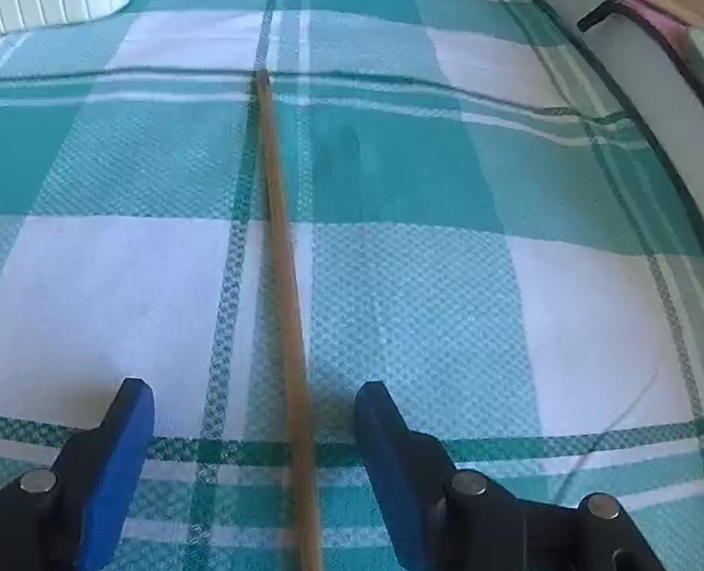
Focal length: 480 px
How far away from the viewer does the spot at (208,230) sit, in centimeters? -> Its depth is about 15.3 cm.
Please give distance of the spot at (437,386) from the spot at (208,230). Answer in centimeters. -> 8.9 cm
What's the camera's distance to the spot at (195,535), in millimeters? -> The camera is 102 mm from the spot at (195,535).
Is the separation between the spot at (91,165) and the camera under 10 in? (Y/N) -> Y
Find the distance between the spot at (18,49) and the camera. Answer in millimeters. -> That's 199 mm.
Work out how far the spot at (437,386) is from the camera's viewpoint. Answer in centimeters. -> Estimated at 13.8 cm.
